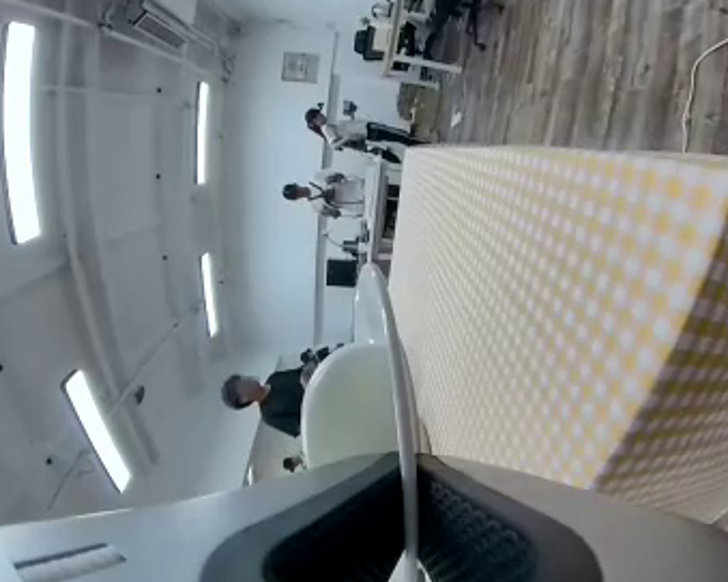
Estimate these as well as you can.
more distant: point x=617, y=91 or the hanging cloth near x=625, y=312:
Point x=617, y=91.
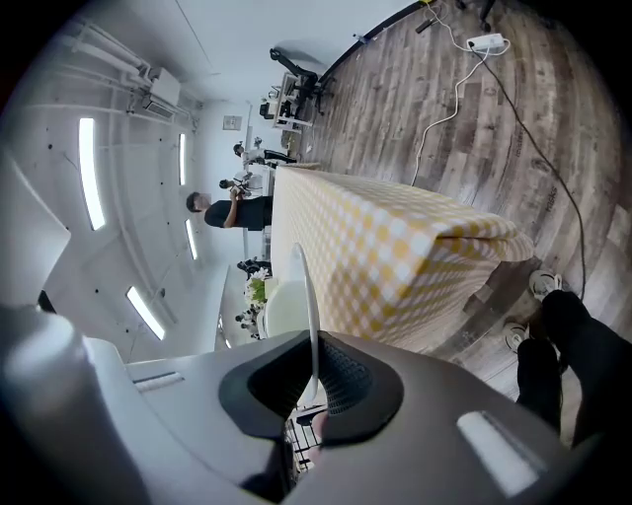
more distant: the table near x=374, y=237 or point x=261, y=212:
Point x=261, y=212.
